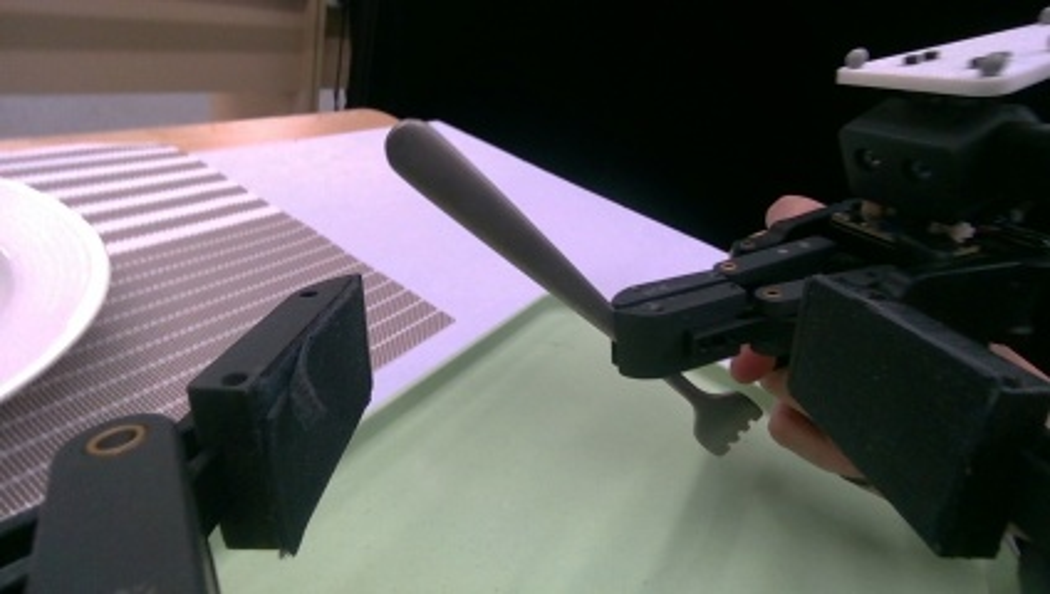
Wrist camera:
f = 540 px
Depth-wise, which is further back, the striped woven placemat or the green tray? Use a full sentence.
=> Between the striped woven placemat and the green tray, the greater distance from the camera belongs to the striped woven placemat.
